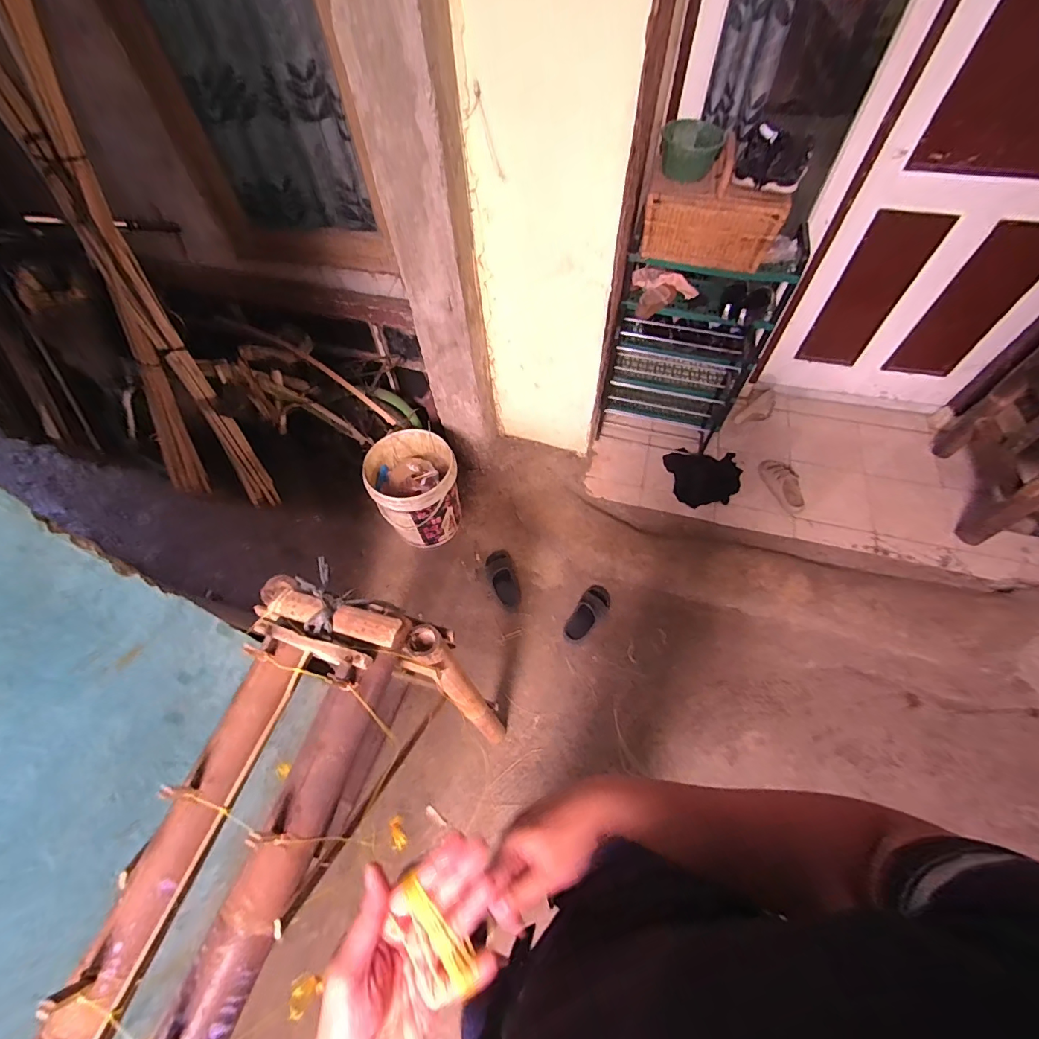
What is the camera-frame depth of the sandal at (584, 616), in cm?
157.8
